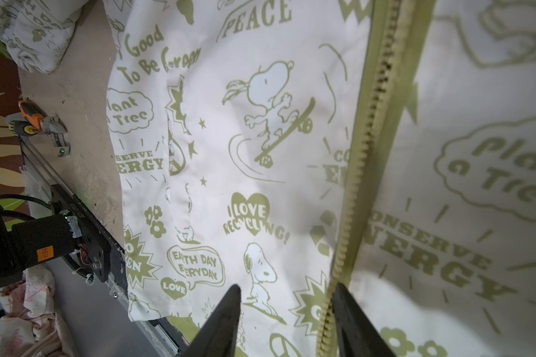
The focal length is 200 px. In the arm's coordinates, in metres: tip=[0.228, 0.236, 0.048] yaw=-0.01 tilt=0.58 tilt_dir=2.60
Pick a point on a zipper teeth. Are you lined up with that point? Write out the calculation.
Zipper teeth: pixel (396, 45)
Going straight down, the gripper lands at: (314, 259)
Error right in the image: about 0.036 m
Error up in the image: about 0.103 m
Image right, in the arm's axes = (cos(yaw), sin(yaw)) = (cos(-0.01), sin(-0.01)) = (1.000, -0.010)
Image up, in the arm's axes = (-sin(yaw), cos(yaw)) = (0.010, 1.000)
Move = error right * image right + error up * image up = 0.036 * (1.000, -0.010) + 0.103 * (0.010, 1.000) = (0.037, 0.103) m
Goal = tip + move = (0.228, 0.236) + (0.037, 0.103) = (0.265, 0.339) m
Distance to move = sqrt(0.037^2 + 0.103^2) = 0.109 m
Lined up (within 0.02 m)? 0.109 >= 0.02, so no
